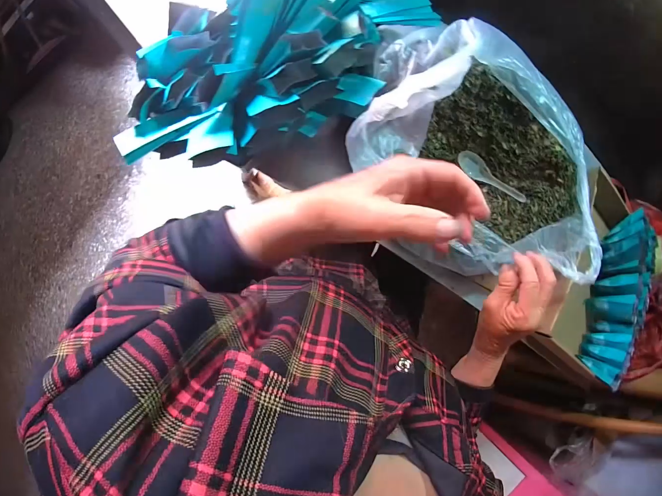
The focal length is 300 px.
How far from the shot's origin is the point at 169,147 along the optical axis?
12.52 inches

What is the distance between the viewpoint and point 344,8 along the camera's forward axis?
32.3cm

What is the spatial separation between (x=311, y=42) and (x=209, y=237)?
0.242 m

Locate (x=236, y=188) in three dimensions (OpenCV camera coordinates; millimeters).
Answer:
(-308, -195, 945)

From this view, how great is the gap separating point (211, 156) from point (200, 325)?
0.704ft

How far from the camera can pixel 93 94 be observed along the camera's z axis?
3.003 ft

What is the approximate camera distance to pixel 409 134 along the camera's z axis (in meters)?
0.366

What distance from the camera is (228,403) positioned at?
0.369 feet

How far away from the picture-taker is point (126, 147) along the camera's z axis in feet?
0.936

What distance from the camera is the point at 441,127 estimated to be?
1.201 ft

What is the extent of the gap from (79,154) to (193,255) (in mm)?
1205

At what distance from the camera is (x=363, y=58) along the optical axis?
33.1 cm

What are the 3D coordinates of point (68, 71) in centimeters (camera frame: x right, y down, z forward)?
(-130.4, -91.5, 89.5)

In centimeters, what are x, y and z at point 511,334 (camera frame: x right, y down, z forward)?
(19.3, 9.0, 26.8)

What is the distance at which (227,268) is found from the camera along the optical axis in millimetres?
255

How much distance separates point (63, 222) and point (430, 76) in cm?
139.9
